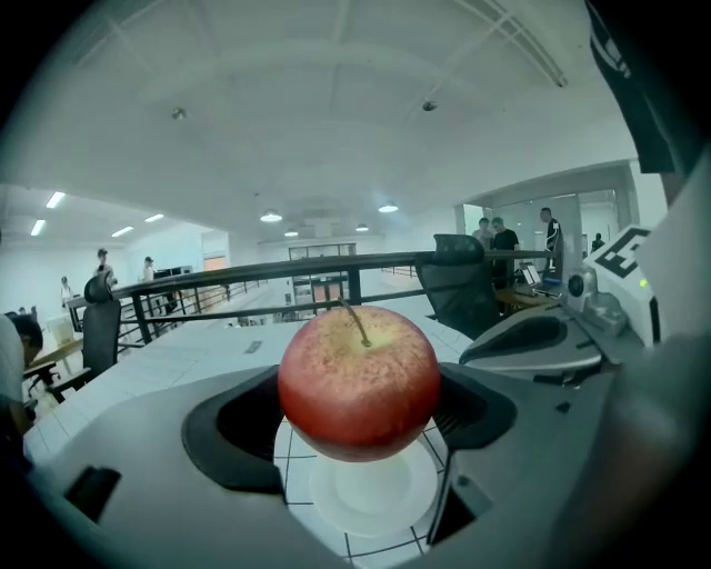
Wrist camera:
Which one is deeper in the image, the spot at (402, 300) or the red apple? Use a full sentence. Checking the red apple against the spot at (402, 300), the farther from the camera turns out to be the spot at (402, 300).
